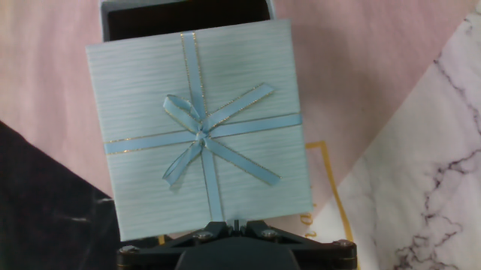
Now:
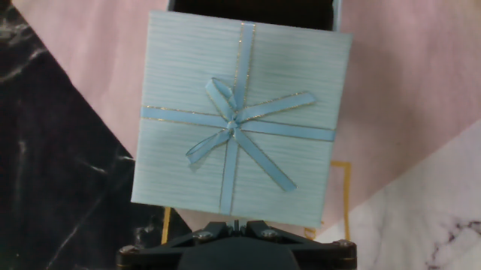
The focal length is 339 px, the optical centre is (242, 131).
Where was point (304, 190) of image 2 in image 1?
[287, 179]
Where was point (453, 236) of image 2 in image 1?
[438, 181]
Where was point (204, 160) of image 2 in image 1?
[182, 179]
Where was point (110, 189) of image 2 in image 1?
[96, 236]
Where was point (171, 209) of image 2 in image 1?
[165, 235]
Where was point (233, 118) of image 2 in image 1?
[200, 129]
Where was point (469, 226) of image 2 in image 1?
[449, 167]
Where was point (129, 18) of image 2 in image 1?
[69, 60]
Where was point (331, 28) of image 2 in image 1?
[268, 18]
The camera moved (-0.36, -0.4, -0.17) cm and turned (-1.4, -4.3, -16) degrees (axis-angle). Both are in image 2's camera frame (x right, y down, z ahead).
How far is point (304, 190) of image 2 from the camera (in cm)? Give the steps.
Same point in image 1: (287, 179)
Lens distortion: small
Corrected for the turn = (287, 179) rotated by (1.4, 4.3, 16) degrees = (299, 185)
Shift in x = 299 - 304 = -5 px, too small to triangulate
Depth: about 26.2 cm
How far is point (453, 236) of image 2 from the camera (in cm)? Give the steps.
Same point in image 1: (438, 181)
Lens distortion: small
Corrected for the turn = (438, 181) rotated by (1.4, 4.3, 16) degrees = (450, 232)
Shift in y = 232 - 236 = -4 px, too small to triangulate
Depth: about 31.9 cm
